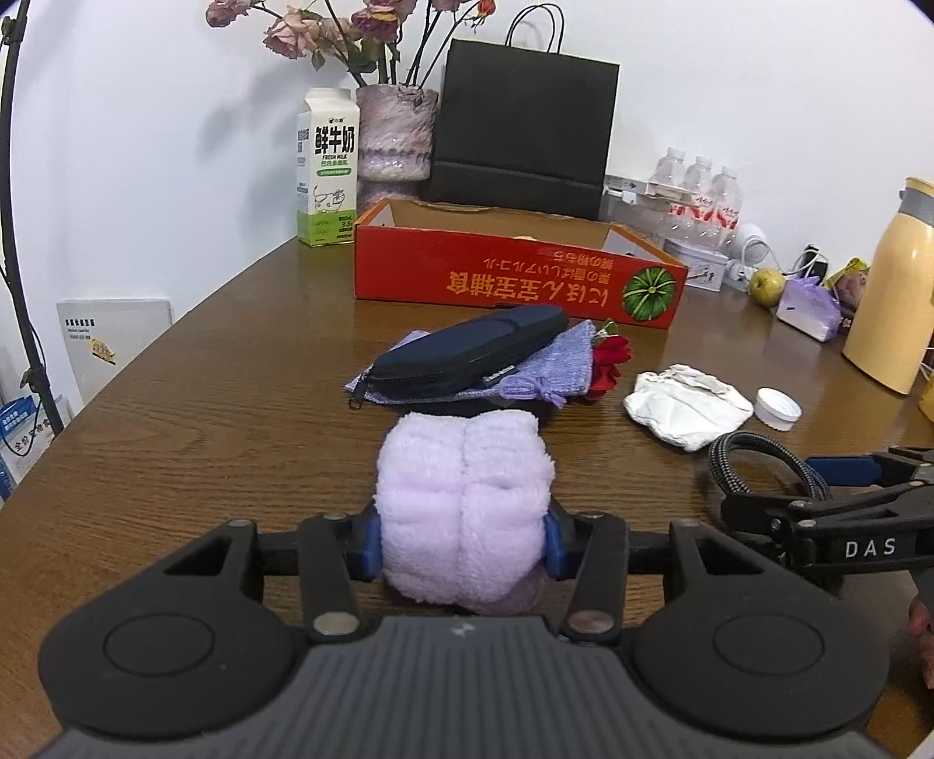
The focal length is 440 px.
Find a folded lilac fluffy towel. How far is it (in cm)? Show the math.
Location: (462, 485)
Endpoints: (375, 502), (545, 516)
Apparent size = sqrt((545 - 375)^2 + (516 - 502)^2) = 171 px
True size ≈ 4.9 cm
Depth = focal length * true size / apparent size = 440 * 4.9 / 171 = 12.6 cm
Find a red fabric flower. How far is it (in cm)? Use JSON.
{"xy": [610, 357], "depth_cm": 25.8}
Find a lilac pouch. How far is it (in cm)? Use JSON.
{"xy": [561, 362], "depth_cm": 23.5}
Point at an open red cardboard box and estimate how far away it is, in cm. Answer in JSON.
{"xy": [514, 281], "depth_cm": 39.3}
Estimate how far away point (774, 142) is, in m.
0.607
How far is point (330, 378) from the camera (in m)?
0.276
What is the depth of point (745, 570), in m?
0.073
